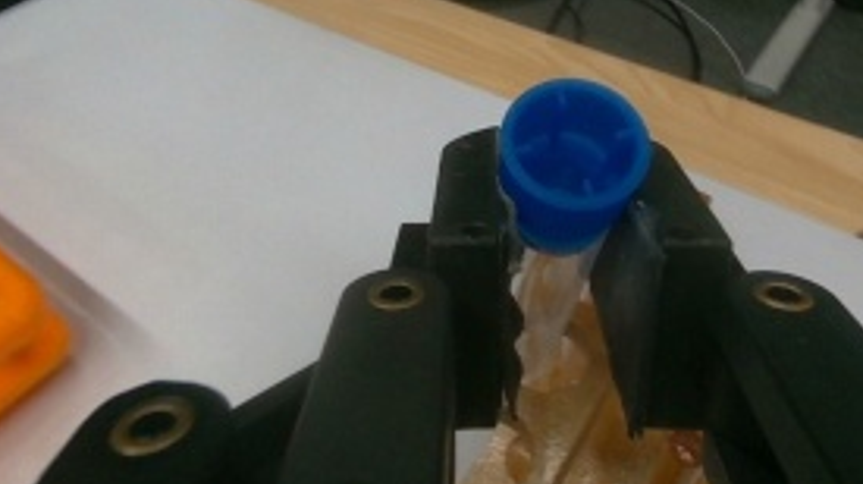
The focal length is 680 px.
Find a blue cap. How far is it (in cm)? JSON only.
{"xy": [572, 130], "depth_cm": 9.5}
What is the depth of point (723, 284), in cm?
7.4
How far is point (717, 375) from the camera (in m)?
0.074
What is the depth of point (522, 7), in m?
1.653
